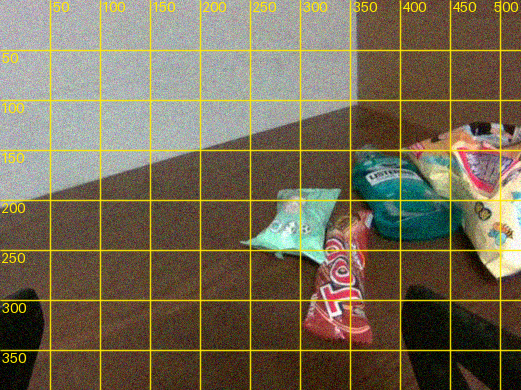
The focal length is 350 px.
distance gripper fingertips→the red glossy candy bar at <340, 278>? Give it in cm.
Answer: 23.2 centimeters
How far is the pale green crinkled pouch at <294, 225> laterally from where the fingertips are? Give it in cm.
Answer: right: 7.6 centimeters
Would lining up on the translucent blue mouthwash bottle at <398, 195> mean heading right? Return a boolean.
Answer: true
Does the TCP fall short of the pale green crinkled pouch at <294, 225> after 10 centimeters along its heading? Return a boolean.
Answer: true
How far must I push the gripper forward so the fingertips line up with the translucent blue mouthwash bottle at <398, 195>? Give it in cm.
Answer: 26.3 centimeters
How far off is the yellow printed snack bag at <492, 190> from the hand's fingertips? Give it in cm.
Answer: 33.1 centimeters
